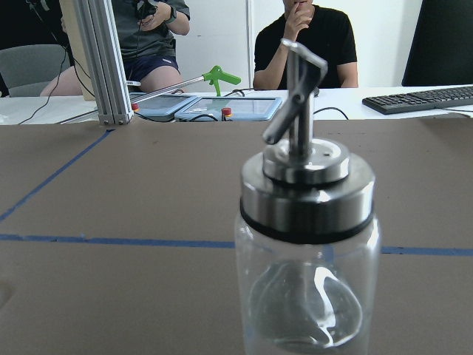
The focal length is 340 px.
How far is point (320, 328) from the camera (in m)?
0.132
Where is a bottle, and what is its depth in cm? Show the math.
Pixel: (307, 233)
Endpoints: (241, 197), (372, 197)
Size in the image = 372 - 241 = 131 px
Physical size ≈ 4.7 cm
Distance from the camera = focal length × physical size / size in the image = 340 × 4.7 / 131 = 12.2 cm
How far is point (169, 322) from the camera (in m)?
0.272
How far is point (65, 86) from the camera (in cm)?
155.6
